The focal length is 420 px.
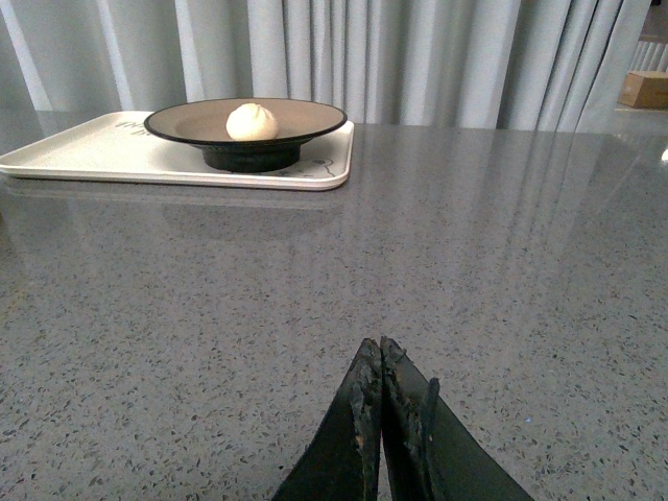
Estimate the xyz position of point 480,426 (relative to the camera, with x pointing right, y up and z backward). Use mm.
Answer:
(65, -76, -183)

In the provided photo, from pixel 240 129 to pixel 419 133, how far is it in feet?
0.97

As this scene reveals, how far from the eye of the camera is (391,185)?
0.44 m

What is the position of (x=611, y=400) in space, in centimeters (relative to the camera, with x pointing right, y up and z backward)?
(13.2, -6.9, -19.7)

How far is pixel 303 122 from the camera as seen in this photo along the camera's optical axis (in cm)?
53.3

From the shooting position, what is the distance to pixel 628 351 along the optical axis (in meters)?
0.23

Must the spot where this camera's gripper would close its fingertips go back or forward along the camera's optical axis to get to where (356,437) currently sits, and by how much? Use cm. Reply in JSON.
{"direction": "back", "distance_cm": 3.3}

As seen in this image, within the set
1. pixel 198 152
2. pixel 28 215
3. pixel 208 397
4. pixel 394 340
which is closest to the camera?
pixel 208 397

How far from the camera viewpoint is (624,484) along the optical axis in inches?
6.36

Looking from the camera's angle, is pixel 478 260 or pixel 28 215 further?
pixel 28 215

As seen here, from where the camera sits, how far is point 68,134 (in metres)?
0.56

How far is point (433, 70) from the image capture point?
64.1cm

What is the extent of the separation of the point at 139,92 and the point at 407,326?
656 millimetres

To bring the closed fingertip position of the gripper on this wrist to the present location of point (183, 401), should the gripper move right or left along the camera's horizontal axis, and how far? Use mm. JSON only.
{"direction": "left", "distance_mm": 78}

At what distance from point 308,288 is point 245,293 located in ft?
0.13

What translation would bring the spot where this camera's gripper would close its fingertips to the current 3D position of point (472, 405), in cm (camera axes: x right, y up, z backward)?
(5.6, -4.7, -9.2)

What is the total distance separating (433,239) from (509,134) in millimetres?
404

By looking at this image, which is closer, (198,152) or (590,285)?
(590,285)

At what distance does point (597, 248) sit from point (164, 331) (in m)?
0.32

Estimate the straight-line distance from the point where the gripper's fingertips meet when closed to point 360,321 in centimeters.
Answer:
14.3

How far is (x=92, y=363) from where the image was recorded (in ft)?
0.69

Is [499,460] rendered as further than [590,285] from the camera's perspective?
No

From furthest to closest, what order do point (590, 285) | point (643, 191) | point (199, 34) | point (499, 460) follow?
point (199, 34) > point (643, 191) > point (590, 285) > point (499, 460)

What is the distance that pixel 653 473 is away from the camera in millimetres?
166

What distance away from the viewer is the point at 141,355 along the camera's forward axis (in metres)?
0.22

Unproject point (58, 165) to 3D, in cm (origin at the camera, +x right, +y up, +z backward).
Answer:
(-31.6, 10.3, -47.1)

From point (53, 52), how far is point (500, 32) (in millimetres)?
712
